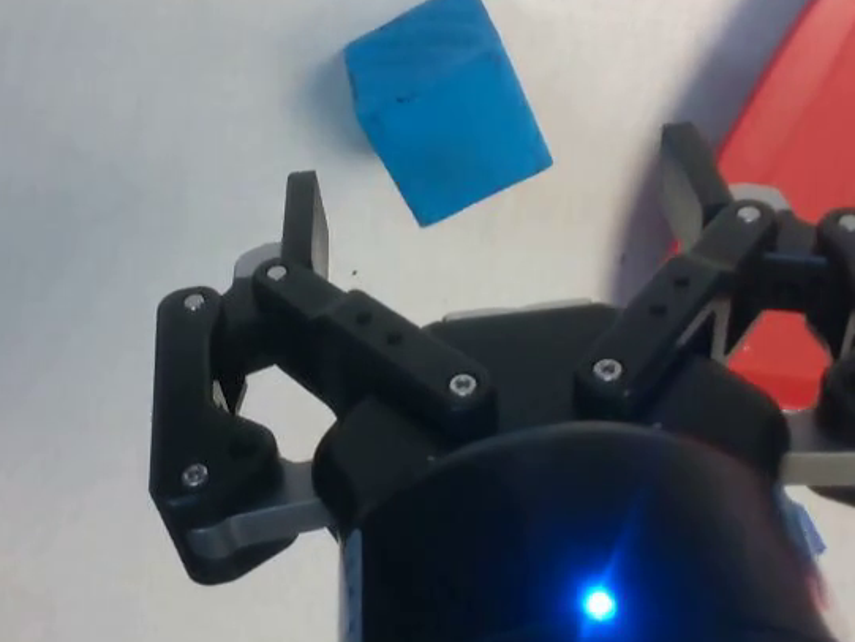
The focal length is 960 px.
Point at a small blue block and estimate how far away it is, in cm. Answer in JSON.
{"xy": [446, 117], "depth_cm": 29.6}
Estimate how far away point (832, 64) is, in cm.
32.6
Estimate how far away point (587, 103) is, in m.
0.36
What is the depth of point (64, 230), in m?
0.38
